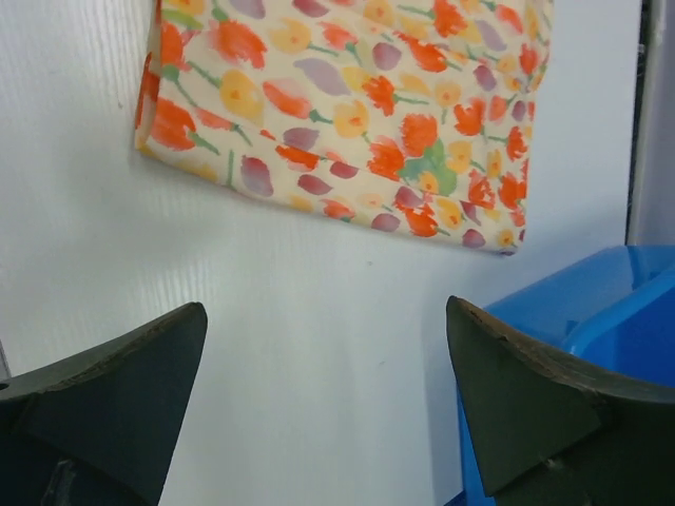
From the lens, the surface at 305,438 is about 32.0 cm away.
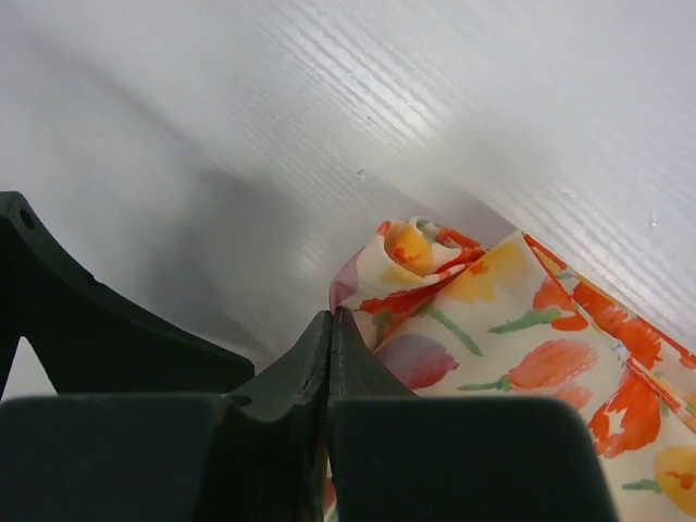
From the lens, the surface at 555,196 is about 17.2 cm away.
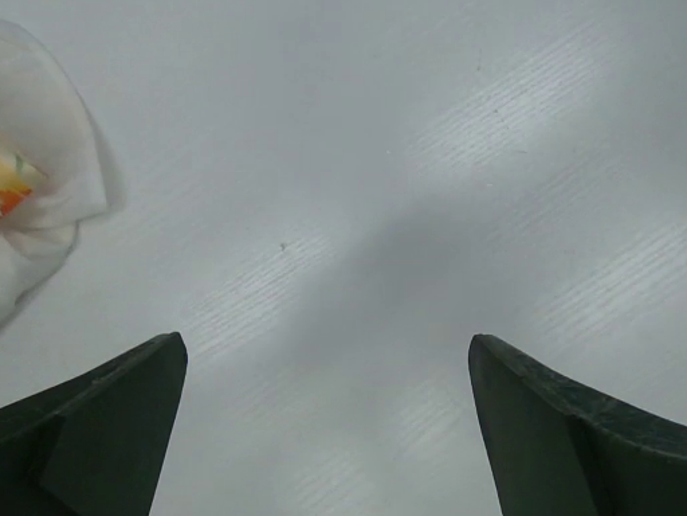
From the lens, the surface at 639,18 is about 29.0 cm away.
